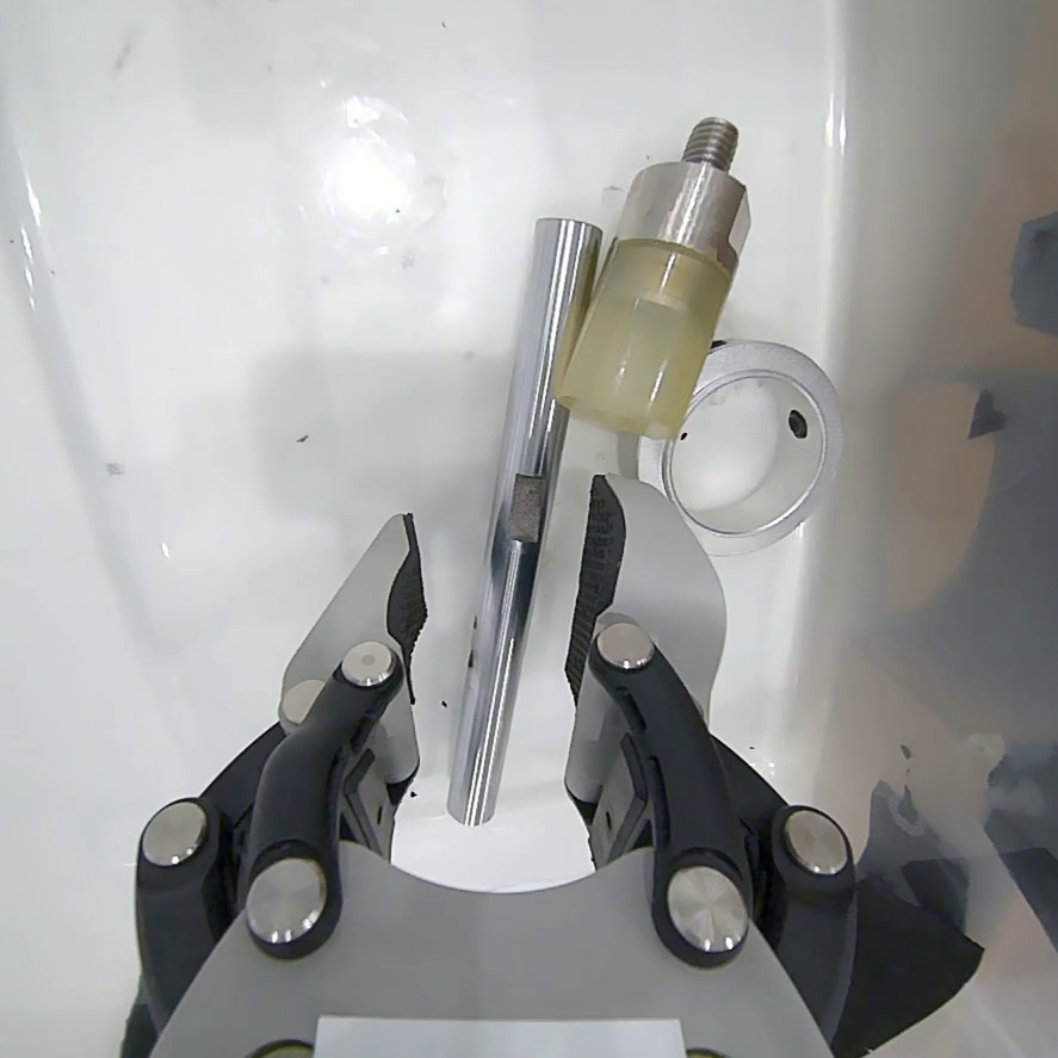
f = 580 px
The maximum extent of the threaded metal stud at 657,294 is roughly 65 millimeters.
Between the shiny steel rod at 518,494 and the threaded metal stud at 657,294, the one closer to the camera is the threaded metal stud.
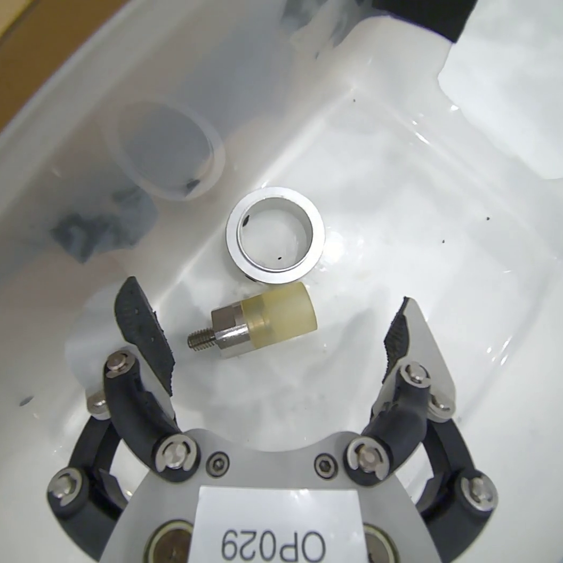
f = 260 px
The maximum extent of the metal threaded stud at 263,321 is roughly 67 millimeters.
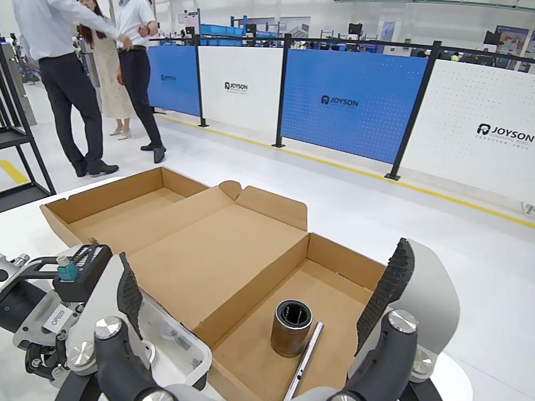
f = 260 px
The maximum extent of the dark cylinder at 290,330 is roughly 82 millimeters.
